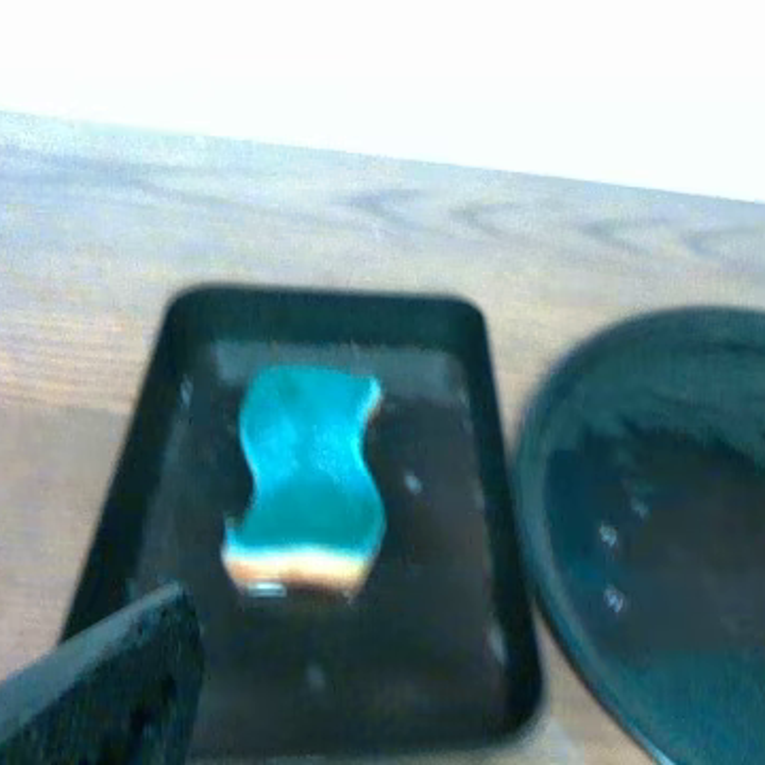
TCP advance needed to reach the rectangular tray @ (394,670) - 14.8 centimeters
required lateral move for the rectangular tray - Left
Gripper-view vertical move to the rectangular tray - Down
